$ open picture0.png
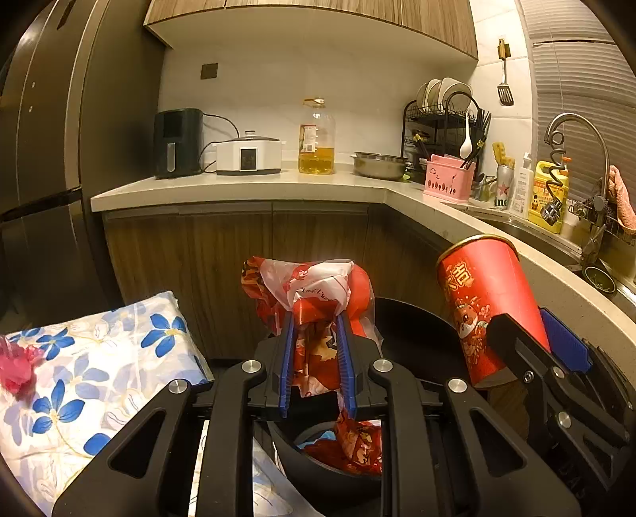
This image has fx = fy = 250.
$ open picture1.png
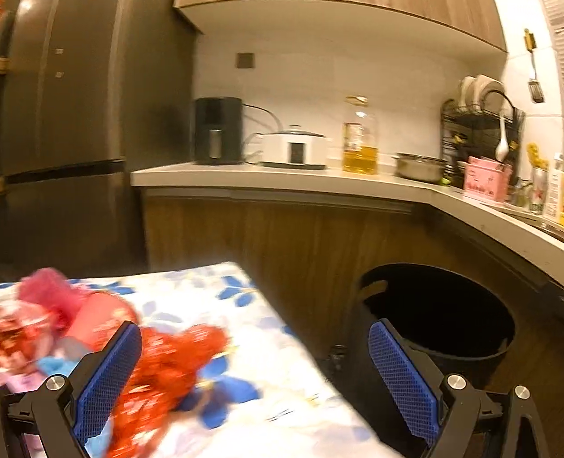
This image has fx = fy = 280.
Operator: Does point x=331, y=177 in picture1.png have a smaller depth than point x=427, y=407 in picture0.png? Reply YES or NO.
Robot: NO
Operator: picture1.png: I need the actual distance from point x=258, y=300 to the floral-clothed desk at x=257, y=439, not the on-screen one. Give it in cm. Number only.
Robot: 25.0
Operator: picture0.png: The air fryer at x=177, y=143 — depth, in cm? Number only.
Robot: 78.9
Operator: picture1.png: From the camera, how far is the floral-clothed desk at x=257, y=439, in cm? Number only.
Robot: 17.9
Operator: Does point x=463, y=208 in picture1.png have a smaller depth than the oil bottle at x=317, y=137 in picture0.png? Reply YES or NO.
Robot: YES
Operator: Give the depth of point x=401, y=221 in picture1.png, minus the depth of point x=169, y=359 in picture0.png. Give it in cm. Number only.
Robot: 56.3
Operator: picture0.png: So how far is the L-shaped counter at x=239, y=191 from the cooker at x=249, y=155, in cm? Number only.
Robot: 25.6
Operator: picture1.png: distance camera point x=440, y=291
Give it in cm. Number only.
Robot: 37.7
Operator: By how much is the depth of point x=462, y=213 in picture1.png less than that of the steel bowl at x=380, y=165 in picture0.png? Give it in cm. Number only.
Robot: 40.3
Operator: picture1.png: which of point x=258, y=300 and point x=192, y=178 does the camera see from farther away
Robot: point x=192, y=178
